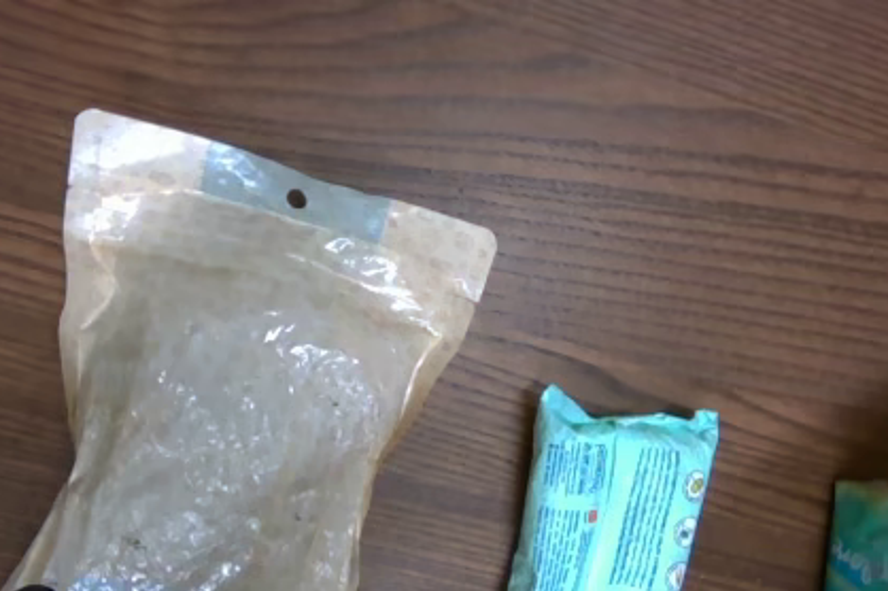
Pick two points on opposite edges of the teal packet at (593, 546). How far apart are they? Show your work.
Physical size ≈ 7.0 cm
Opposite edges: (522, 533), (685, 563)
Apparent size = sqrt((685 - 522)^2 + (563 - 533)^2) = 166 px
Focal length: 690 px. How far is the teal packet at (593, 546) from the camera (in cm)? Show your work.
Depth = focal length * physical size / apparent size = 690 * 7.0 / 166 = 29.1 cm
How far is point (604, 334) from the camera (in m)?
0.30
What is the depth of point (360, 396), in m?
0.26
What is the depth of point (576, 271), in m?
0.30
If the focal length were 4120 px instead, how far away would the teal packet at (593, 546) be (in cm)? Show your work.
Depth = focal length * physical size / apparent size = 4120 * 7.0 / 166 = 173.7 cm
